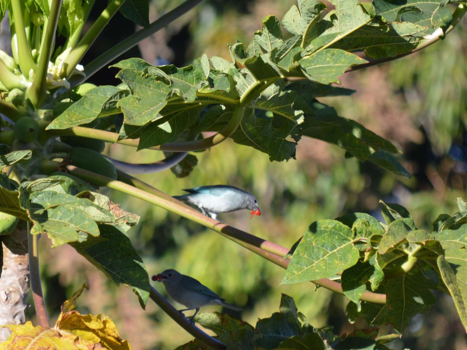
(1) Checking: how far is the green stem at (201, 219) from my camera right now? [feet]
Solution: 5.3
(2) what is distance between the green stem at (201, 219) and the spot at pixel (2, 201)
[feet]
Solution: 1.2
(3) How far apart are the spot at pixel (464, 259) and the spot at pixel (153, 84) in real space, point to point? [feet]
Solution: 2.0
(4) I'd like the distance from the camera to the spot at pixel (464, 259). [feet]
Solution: 4.7
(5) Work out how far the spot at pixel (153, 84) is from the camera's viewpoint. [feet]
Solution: 5.0
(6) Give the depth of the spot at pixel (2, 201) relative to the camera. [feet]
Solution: 5.0
